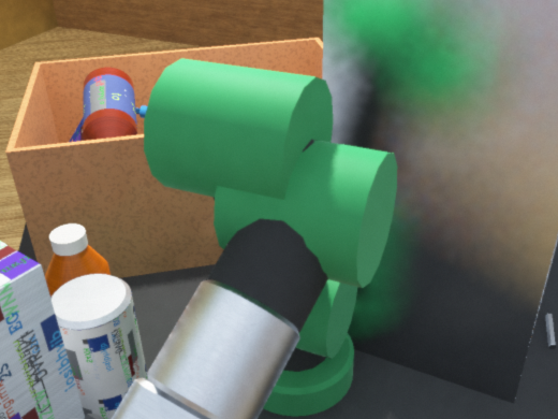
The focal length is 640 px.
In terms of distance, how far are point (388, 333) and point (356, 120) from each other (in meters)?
0.210

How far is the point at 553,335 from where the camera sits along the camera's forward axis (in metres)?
0.621

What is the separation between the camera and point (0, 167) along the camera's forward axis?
103.34 inches

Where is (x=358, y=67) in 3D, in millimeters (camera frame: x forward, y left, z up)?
(473, -59, 105)

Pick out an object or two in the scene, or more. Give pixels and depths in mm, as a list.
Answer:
- bottle [108, 104]: 712 mm
- can [100, 340]: 495 mm

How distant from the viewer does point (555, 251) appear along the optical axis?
0.746 m

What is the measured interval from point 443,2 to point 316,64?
489 mm

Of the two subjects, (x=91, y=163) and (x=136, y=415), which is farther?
(x=91, y=163)

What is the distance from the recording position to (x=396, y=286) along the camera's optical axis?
0.558 m

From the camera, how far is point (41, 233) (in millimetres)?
677

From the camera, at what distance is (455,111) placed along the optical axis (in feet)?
1.491

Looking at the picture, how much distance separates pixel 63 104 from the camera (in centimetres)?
86.8

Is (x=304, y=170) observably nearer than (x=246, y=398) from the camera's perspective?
No

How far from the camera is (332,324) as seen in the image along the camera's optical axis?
0.508 metres

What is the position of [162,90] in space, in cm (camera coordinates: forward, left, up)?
(36.7, 6.6, 6.8)

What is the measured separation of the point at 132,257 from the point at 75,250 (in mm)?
165

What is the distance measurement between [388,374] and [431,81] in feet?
0.926
